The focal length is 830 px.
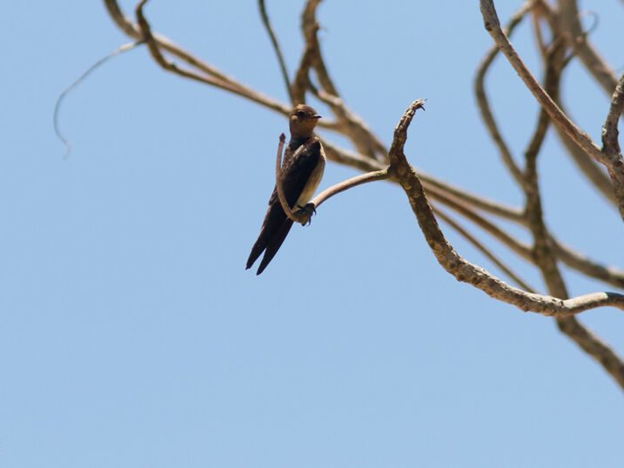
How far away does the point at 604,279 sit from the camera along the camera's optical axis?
445 inches

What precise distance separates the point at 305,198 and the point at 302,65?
361cm

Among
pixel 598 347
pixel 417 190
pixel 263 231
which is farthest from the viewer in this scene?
pixel 598 347

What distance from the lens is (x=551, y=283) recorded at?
33.4 feet

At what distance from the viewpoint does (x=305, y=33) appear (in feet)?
34.2

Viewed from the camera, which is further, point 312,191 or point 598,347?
point 598,347

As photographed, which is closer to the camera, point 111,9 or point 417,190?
point 417,190

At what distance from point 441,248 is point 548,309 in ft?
2.84

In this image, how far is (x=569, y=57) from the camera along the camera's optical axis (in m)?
10.3

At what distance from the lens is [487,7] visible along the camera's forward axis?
5252 millimetres

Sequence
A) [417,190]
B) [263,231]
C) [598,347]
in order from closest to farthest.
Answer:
[417,190]
[263,231]
[598,347]

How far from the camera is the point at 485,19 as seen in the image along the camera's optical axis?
5248 millimetres

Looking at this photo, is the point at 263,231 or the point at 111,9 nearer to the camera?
the point at 263,231

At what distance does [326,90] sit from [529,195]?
9.99 feet

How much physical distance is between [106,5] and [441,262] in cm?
834

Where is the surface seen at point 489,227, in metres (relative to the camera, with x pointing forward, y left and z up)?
(11.00, -2.35, 0.08)

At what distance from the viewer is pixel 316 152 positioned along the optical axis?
276 inches

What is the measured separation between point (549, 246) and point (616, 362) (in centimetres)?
165

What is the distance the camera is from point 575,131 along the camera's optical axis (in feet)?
17.4

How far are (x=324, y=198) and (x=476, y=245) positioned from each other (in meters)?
5.97

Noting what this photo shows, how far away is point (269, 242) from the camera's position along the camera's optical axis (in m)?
6.02

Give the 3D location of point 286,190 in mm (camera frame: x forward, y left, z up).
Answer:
(6711, 206, 355)

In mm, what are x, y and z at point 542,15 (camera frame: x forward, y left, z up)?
(12838, -3569, 3379)
